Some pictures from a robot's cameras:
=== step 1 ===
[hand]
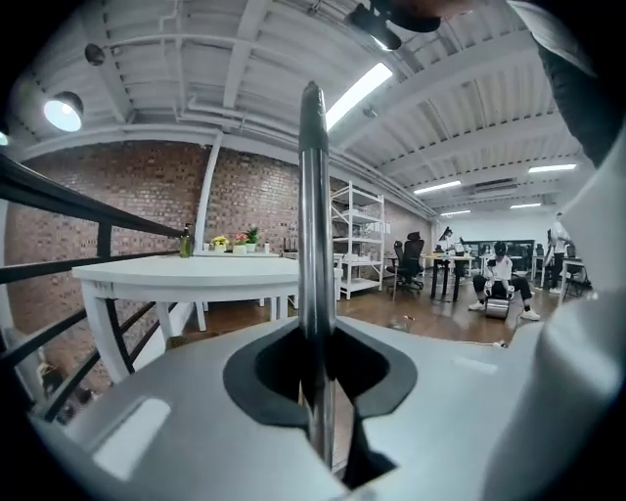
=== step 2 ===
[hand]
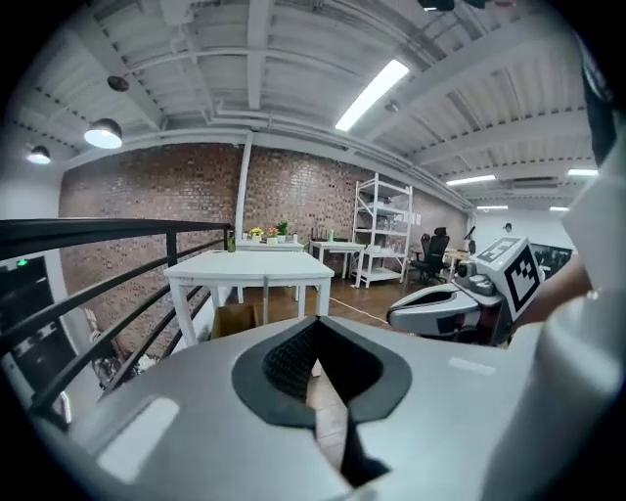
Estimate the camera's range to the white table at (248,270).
67 cm.
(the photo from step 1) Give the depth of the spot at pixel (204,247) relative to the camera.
163 cm.
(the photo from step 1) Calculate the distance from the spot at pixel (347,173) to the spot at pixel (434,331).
318 cm.
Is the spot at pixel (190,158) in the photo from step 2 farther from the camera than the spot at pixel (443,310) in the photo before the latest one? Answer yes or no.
Yes.
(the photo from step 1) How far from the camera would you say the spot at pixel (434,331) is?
114 cm.
